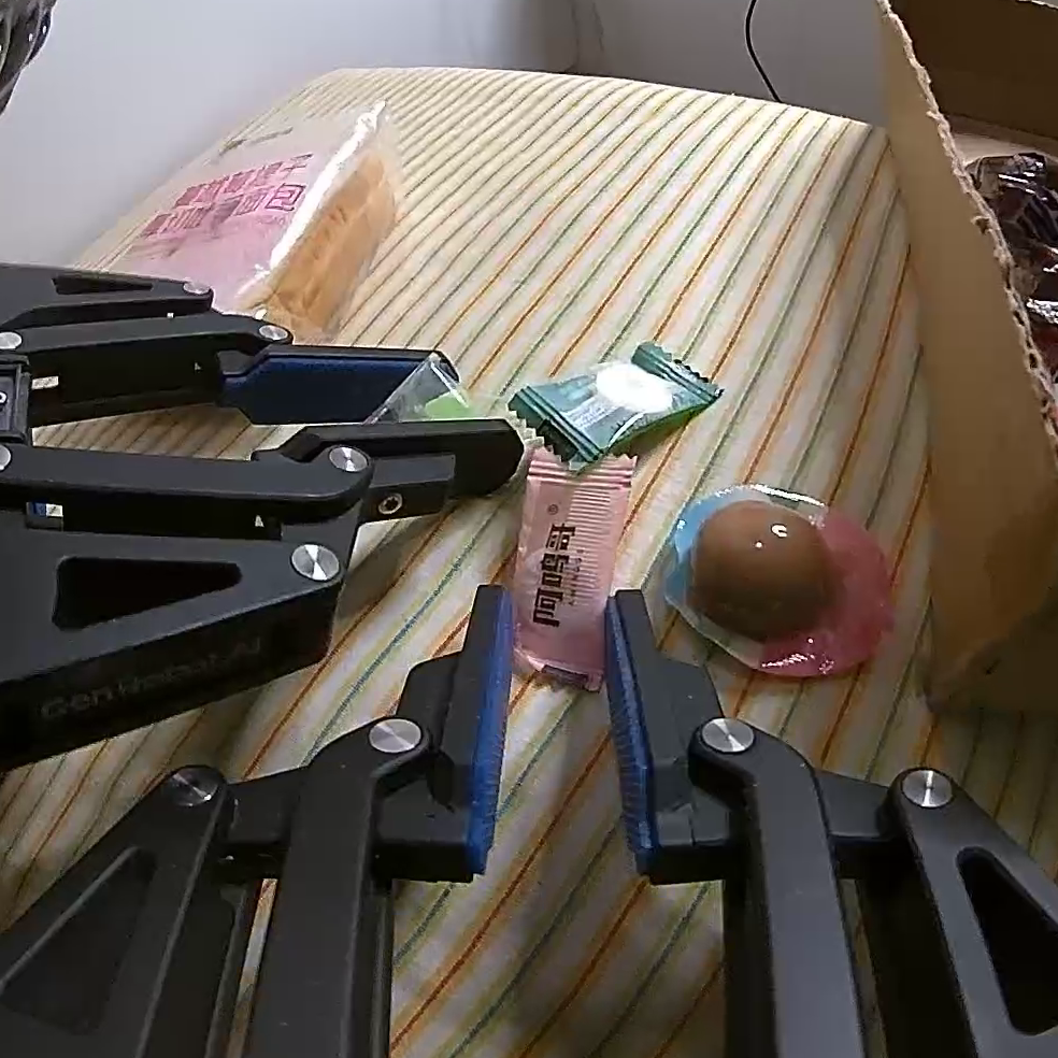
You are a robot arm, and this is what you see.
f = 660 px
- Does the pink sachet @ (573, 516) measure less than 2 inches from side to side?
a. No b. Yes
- b
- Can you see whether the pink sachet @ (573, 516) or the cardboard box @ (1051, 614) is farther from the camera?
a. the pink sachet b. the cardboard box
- a
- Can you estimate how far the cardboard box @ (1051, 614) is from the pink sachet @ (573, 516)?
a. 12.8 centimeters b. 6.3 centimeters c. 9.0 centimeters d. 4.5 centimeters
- c
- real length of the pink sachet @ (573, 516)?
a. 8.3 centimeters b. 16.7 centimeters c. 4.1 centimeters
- c
